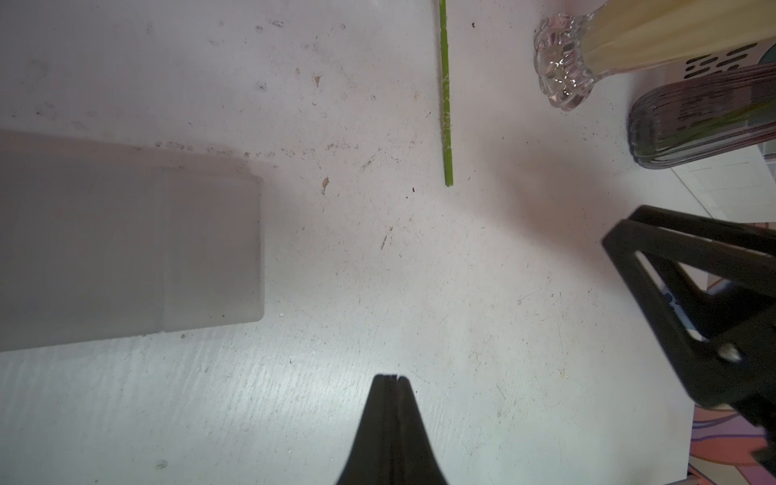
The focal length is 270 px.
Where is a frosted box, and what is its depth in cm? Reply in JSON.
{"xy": [126, 247], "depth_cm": 11.4}
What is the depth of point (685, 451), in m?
0.492
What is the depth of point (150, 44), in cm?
13.5
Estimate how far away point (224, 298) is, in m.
0.130
